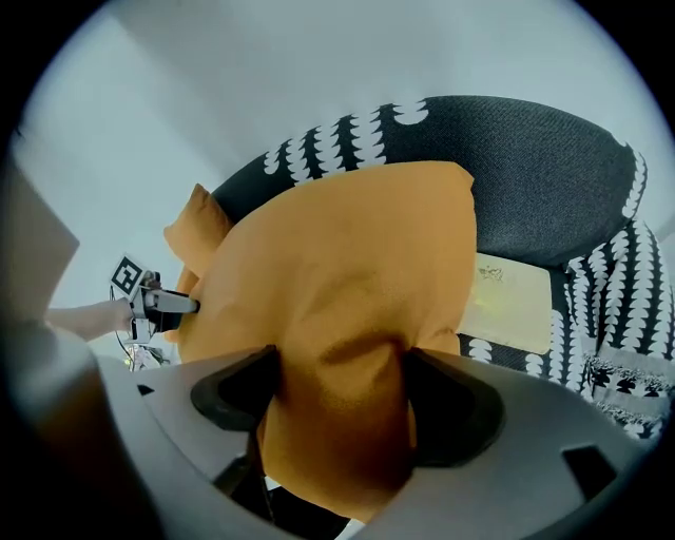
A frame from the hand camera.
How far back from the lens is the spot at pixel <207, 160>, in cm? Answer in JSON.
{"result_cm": 32.1}
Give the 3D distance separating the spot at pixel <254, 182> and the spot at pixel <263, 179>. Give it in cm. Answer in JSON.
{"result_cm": 3.3}
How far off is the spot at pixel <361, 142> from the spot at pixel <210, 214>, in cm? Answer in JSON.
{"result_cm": 42.5}
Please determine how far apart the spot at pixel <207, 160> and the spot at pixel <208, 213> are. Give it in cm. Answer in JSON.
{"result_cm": 15.7}
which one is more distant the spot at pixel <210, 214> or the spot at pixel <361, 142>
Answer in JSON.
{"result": "spot at pixel <210, 214>"}
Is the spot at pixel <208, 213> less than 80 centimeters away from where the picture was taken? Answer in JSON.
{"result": true}
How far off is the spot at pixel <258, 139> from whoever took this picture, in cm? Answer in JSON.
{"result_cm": 26.4}
